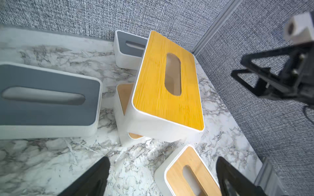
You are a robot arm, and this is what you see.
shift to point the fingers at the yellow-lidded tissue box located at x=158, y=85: 0.4 cm to the left and 2.9 cm up.
